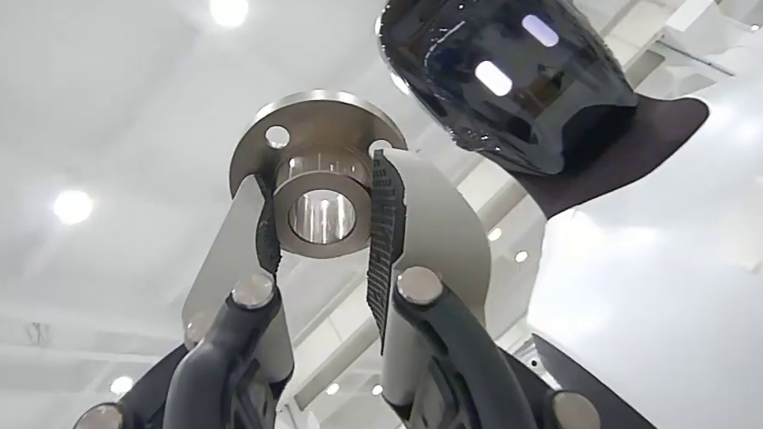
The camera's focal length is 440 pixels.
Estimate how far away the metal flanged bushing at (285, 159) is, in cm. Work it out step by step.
Actual size ≈ 4.2 cm
Opposite edges: (239, 141), (369, 193)
Size in the image = √((369 − 239)² + (193 − 141)²) = 140 px
Depth = focal length × actual size / size in the image = 440 × 4.2 / 140 = 13.2 cm
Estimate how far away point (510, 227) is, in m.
5.493
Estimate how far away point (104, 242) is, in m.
4.035
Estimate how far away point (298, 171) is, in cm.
12.7
